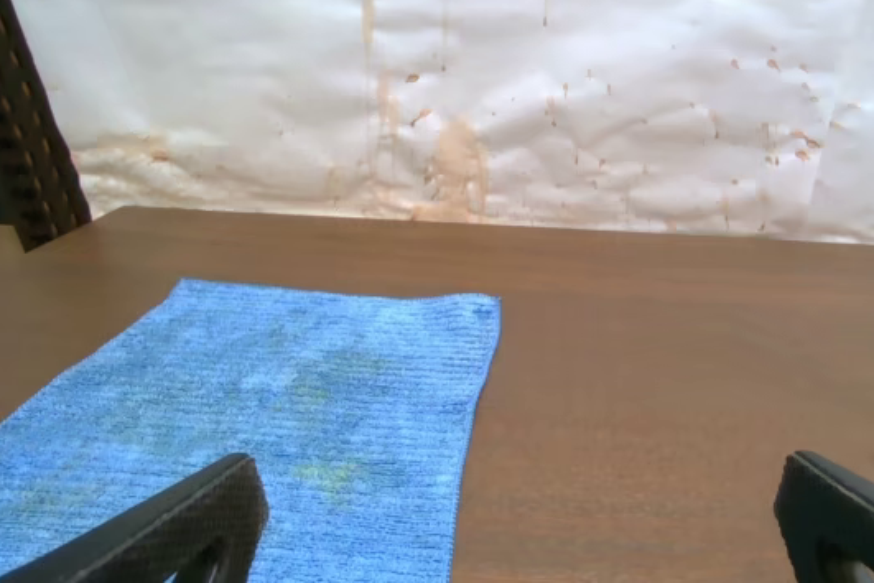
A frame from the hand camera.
Operator: Do we move right or left to line up with the cloth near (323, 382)?
A. left
B. right
Robot: A
Operator: What's the along-axis gap between the gripper tips and the cloth?
A. 2348 mm
B. 491 mm
C. 224 mm
D. 1073 mm
Robot: C
